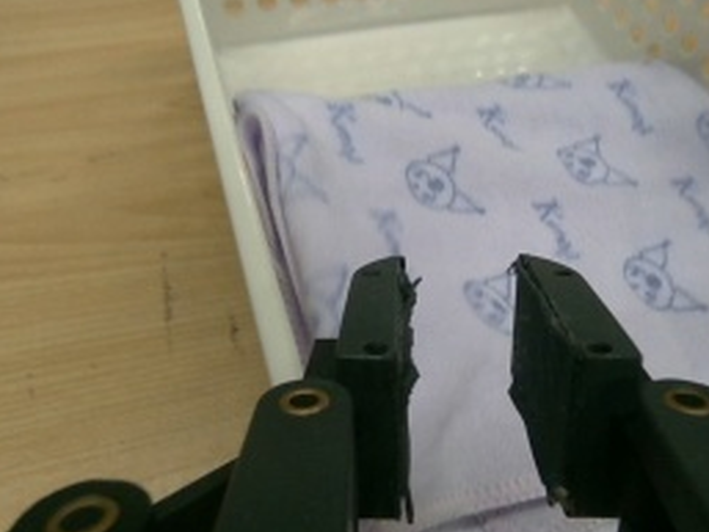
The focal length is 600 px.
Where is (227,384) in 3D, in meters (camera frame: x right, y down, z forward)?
(-0.040, 0.038, 0.195)

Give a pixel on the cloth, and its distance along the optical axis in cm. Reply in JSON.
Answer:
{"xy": [586, 219], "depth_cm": 20.1}

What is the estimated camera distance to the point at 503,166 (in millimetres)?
211

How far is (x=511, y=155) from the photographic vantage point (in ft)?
0.70

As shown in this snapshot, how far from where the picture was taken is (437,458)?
14.2 cm

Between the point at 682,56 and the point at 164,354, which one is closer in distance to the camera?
the point at 164,354

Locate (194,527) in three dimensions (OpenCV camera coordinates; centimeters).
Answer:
(-1.7, 2.9, 6.6)

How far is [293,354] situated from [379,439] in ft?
0.07

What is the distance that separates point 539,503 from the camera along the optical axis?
15.1 cm

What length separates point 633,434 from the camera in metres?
0.07

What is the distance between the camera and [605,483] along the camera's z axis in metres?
0.08

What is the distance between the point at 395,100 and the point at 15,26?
197 mm

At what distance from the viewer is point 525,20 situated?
0.31m

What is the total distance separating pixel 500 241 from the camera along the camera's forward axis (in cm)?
19.5

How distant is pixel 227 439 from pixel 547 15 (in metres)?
0.27

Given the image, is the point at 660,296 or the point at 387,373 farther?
the point at 660,296

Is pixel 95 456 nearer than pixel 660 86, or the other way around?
pixel 95 456

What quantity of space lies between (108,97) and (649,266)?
23.2cm
